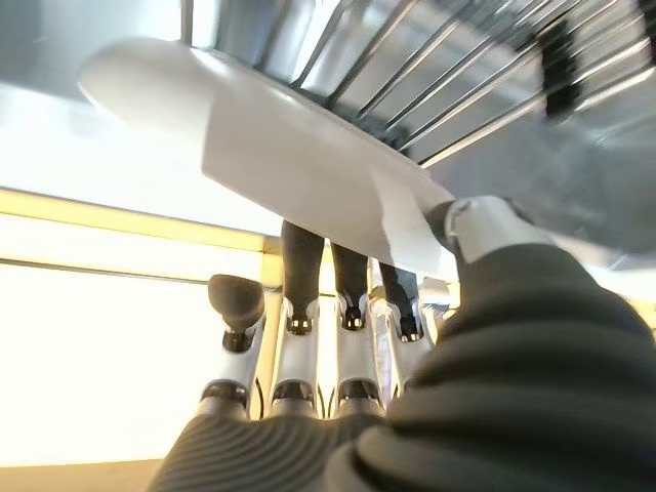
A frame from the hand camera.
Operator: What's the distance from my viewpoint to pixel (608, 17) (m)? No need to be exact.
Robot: 0.14 meters.
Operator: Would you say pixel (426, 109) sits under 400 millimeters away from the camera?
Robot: Yes.
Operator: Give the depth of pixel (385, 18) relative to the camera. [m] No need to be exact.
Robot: 0.17 meters.
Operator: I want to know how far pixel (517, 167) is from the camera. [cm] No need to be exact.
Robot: 34 centimeters.
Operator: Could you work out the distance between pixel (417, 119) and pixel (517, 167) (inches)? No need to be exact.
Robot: 7 inches.
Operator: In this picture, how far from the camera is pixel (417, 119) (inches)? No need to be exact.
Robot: 9 inches.
